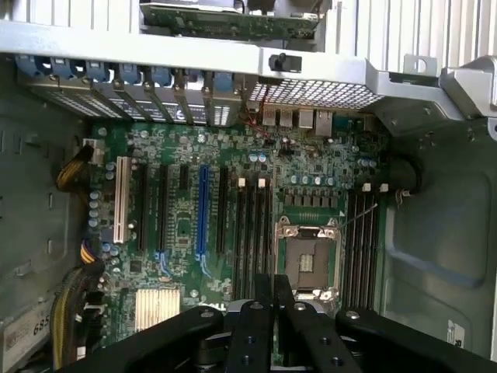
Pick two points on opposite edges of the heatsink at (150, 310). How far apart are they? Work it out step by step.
True size ≈ 4.6 cm
Edge pixels: (135, 310), (179, 310)
Size in pixels = 179 − 135 = 44 px
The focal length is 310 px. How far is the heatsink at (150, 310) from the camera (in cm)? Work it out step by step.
Distance = focal length × true size ÷ size in pixels = 310 × 4.6 ÷ 44 = 32.4 cm
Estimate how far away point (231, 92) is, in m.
0.216
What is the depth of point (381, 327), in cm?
9.2
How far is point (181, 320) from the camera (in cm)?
9.6
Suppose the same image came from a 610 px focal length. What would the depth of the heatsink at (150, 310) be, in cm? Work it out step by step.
Distance = focal length × true size ÷ size in pixels = 610 × 4.6 ÷ 44 = 63.8 cm
